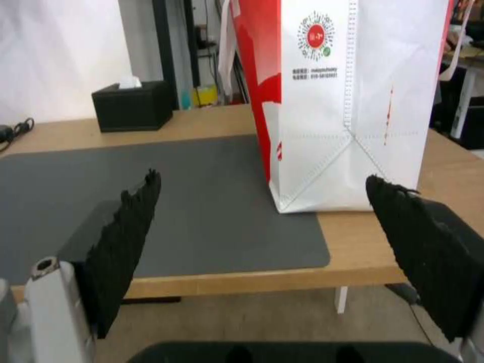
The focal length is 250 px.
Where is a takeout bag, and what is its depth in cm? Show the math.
Position in the image: (348, 101)
Edge pixels: (251, 106), (431, 106)
Span in pixels = 431 - 251 = 180 px
Real span: about 25.5 cm
Distance = focal length * real span / span in pixels = 250 * 25.5 / 180 = 35.4 cm
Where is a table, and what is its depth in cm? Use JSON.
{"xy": [454, 176], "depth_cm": 44.9}
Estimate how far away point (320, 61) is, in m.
0.327
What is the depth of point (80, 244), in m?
0.077
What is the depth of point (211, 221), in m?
0.416
